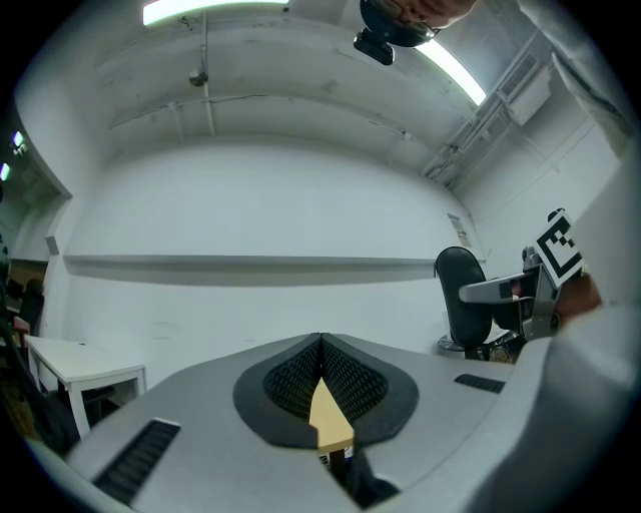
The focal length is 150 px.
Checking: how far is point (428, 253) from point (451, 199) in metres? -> Approximately 1.83 m
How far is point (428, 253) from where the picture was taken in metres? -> Approximately 1.31 m
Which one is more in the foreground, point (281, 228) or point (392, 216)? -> Point (281, 228)
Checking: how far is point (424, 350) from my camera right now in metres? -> Approximately 1.09 m
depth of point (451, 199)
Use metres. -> Approximately 2.12 m
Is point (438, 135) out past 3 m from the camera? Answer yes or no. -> No
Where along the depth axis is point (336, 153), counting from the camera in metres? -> Approximately 1.62 m
